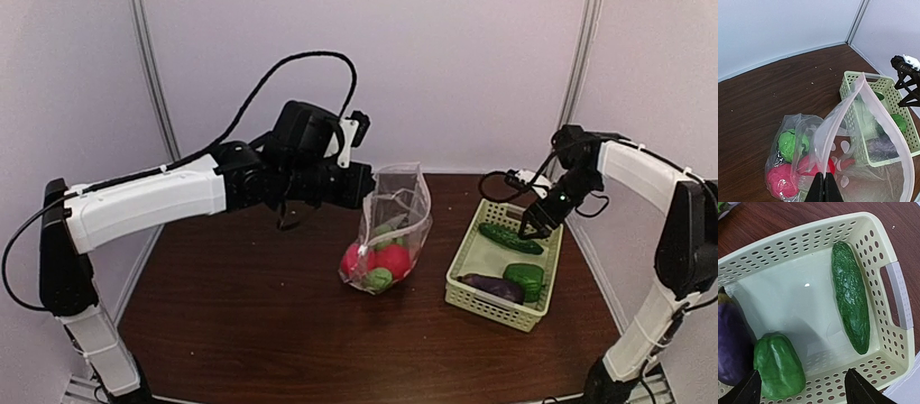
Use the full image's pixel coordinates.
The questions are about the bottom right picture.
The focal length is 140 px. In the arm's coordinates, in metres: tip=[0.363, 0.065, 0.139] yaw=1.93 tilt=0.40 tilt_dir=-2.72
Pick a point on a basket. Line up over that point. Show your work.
Basket: pixel (789, 238)
Spot straight below the gripper: (803, 336)
Offset right in the picture ≈ -0.012 m
Offset up in the picture ≈ 0.121 m
Picture right, in the arm's axes = (cos(yaw), sin(yaw)) = (cos(1.93), sin(1.93)) = (-0.352, 0.936)
Picture up, in the arm's axes = (-sin(yaw), cos(yaw)) = (-0.936, -0.352)
Move = offset right × picture right + offset up × picture up = -0.012 × (-0.352, 0.936) + 0.121 × (-0.936, -0.352) = (-0.109, -0.054) m
Target = tip + move = (0.363, 0.065) + (-0.109, -0.054) = (0.254, 0.011) m
Distance to move = √((-0.109)² + (-0.054)²) = 0.122 m
Lined up already (within 0.02 m)? 0.122 ≥ 0.02, so no
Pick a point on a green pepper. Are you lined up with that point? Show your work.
Green pepper: pixel (778, 366)
Spot straight below the gripper: (803, 336)
Offset right in the picture ≈ -0.030 m
Offset up in the picture ≈ -0.022 m
Picture right, in the arm's axes = (cos(yaw), sin(yaw)) = (cos(1.93), sin(1.93)) = (-0.352, 0.936)
Picture up, in the arm's axes = (-sin(yaw), cos(yaw)) = (-0.936, -0.352)
Move = offset right × picture right + offset up × picture up = -0.030 × (-0.352, 0.936) + (-0.022) × (-0.936, -0.352) = (0.031, -0.020) m
Target = tip + move = (0.363, 0.065) + (0.031, -0.020) = (0.394, 0.045) m
Distance to move = √(0.031² + (-0.020)²) = 0.037 m
Lined up (within 0.02 m)? 0.037 ≥ 0.02, so no
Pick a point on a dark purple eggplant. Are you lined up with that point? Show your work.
Dark purple eggplant: pixel (728, 336)
Spot straight below the gripper: (803, 336)
Offset right in the picture ≈ -0.096 m
Offset up in the picture ≈ 0.012 m
Picture right, in the arm's axes = (cos(yaw), sin(yaw)) = (cos(1.93), sin(1.93)) = (-0.352, 0.936)
Picture up, in the arm's axes = (-sin(yaw), cos(yaw)) = (-0.936, -0.352)
Move = offset right × picture right + offset up × picture up = -0.096 × (-0.352, 0.936) + 0.012 × (-0.936, -0.352) = (0.023, -0.094) m
Target = tip + move = (0.363, 0.065) + (0.023, -0.094) = (0.386, -0.029) m
Distance to move = √(0.023² + (-0.094)²) = 0.097 m
Lined up (within 0.02 m)? 0.097 ≥ 0.02, so no
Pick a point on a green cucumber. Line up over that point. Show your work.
Green cucumber: pixel (851, 296)
Spot straight below the gripper: (803, 336)
Offset right in the picture ≈ 0.062 m
Offset up in the picture ≈ 0.060 m
Picture right, in the arm's axes = (cos(yaw), sin(yaw)) = (cos(1.93), sin(1.93)) = (-0.352, 0.936)
Picture up, in the arm's axes = (-sin(yaw), cos(yaw)) = (-0.936, -0.352)
Move = offset right × picture right + offset up × picture up = 0.062 × (-0.352, 0.936) + 0.060 × (-0.936, -0.352) = (-0.078, 0.037) m
Target = tip + move = (0.363, 0.065) + (-0.078, 0.037) = (0.285, 0.102) m
Distance to move = √((-0.078)² + 0.037²) = 0.086 m
Lined up already (within 0.02 m)? 0.086 ≥ 0.02, so no
